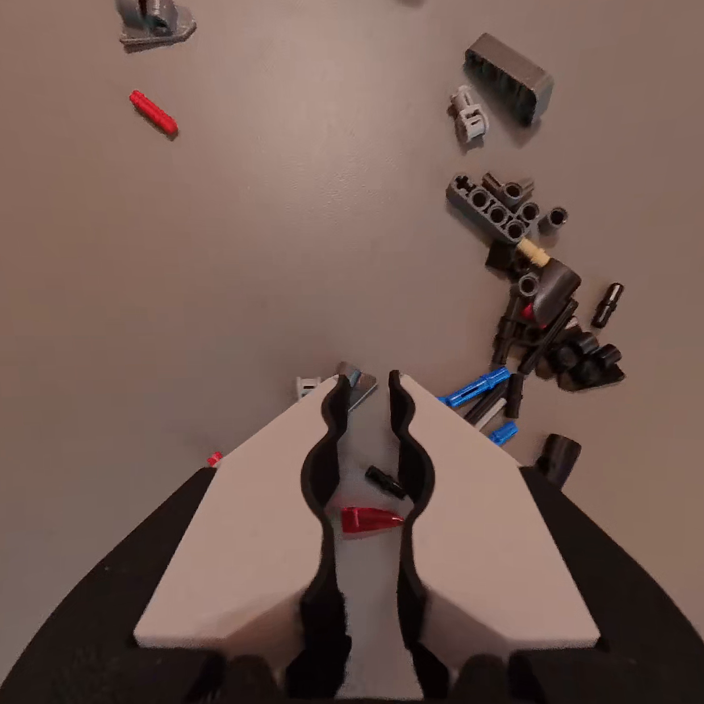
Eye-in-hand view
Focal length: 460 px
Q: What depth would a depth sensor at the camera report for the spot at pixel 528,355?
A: 16.3 centimetres
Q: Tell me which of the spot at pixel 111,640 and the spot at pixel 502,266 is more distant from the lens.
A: The spot at pixel 502,266
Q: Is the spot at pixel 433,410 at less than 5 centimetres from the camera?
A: No
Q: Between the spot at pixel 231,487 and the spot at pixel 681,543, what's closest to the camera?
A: The spot at pixel 231,487
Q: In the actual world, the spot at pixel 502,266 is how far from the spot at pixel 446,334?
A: 3.0 centimetres
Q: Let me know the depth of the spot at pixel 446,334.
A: 16.6 centimetres
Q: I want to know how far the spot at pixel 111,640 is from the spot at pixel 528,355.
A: 14.7 centimetres
